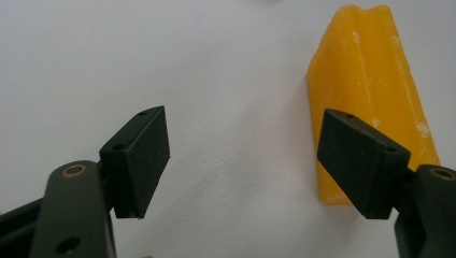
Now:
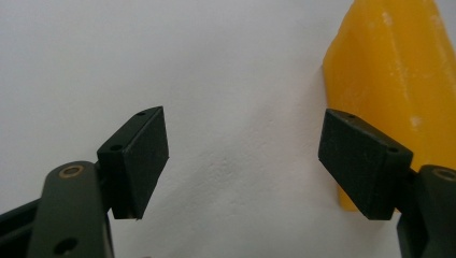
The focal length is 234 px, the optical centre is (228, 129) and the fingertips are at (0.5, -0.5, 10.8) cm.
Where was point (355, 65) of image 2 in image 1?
[331, 75]
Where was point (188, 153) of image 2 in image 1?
[183, 151]
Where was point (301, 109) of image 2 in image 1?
[286, 113]
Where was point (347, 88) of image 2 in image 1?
[326, 95]
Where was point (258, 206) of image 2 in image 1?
[246, 201]
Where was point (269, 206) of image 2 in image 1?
[256, 201]
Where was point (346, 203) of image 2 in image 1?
[326, 197]
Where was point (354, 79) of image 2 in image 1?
[330, 87]
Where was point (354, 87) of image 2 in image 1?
[331, 94]
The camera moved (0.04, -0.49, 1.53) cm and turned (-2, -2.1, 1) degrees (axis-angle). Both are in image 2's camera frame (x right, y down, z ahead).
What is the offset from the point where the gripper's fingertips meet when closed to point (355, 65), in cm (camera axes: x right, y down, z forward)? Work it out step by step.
Match in image 1: (331, 75)
Lens distortion: small
With the camera's turn undone = (331, 75) rotated by (2, 2.1, -1) degrees = (341, 63)
Shift in x = 341 − 355 = -14 px
Pixels from centre = 341 − 228 = 113 px
Depth = (focal length × move right − pixels from centre × move ahead) ÷ shift = (234 × 0.04 − 113 × 1.53) ÷ (-14) = (9.36 − 172.89) ÷ (-14) = -163.53 ÷ (-14) = 11.7 cm
Right of the camera = (x − centre x) × depth ÷ focal length = (355 − 228) × 11.7 ÷ 234 = 6.3 cm
Down from the camera = (y − centre y) × depth ÷ focal length = (65 − 129) × 11.7 ÷ 234 = -3.2 cm
Offset = (right, down, depth) − fingertips = (6.3, -3.2, 11.7) − (0.5, -0.5, 10.8) = (5.8, -2.7, 0.9) cm
Between the fingers? no
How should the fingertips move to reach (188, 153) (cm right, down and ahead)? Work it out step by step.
Match in image 1: (183, 151)
Lens distortion: small, but there's too little parallax to triangulate reliably
Estimated depth ≈ 15.4 cm
Right of the camera = (x − centre x) × depth ÷ focal length = (188 − 228) × 15.4 ÷ 234 = -2.6 cm
Down from the camera = (y − centre y) × depth ÷ focal length = (153 − 129) × 15.4 ÷ 234 = 1.6 cm
Offset = (right, down, depth) − fingertips = (-2.6, 1.6, 15.4) − (0.5, -0.5, 10.8) = (-3.1, 2.1, 4.6) cm
Between the fingers? no
